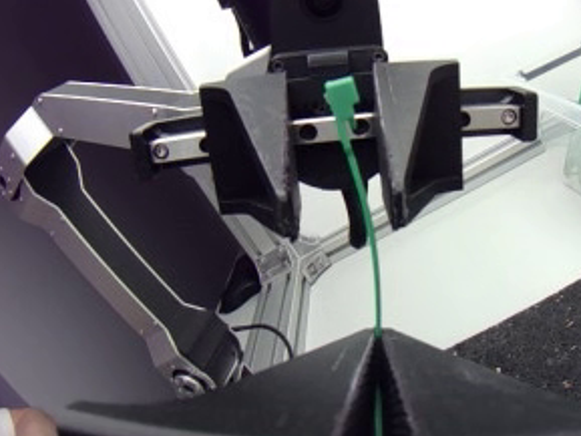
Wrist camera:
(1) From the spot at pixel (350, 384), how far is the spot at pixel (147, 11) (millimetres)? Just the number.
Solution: 784
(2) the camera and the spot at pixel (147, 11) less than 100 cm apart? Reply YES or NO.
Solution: YES
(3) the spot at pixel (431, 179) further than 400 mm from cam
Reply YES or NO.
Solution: NO
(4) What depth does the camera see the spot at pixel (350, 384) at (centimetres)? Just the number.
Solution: 6.6
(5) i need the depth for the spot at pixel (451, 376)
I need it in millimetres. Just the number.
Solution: 63
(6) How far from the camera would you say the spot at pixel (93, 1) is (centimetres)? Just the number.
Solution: 67.7
